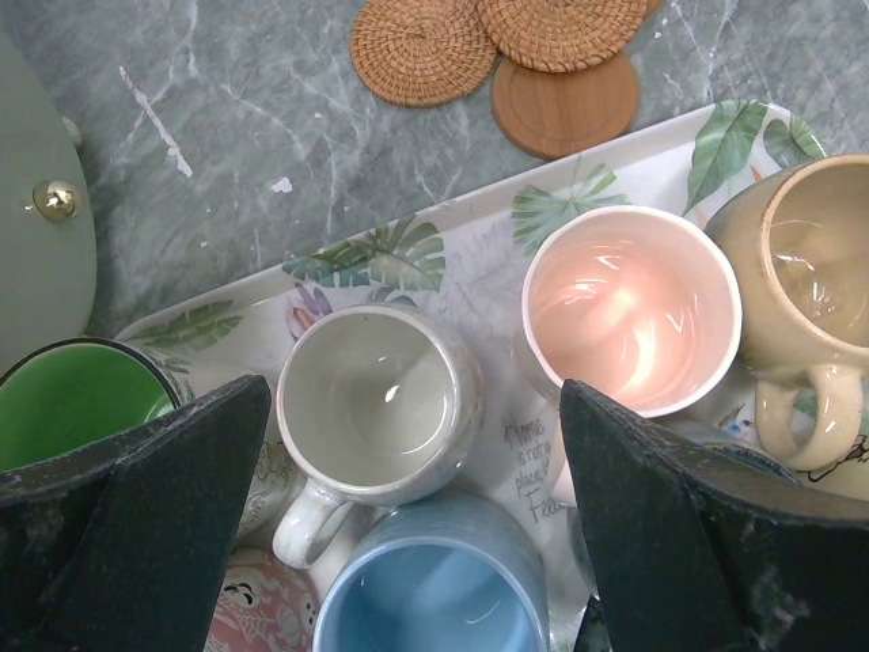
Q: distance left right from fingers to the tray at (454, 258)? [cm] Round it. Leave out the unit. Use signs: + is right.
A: 1
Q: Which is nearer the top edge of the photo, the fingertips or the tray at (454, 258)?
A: the tray at (454, 258)
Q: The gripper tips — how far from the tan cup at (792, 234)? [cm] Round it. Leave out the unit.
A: 23
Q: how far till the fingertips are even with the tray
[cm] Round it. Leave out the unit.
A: 15
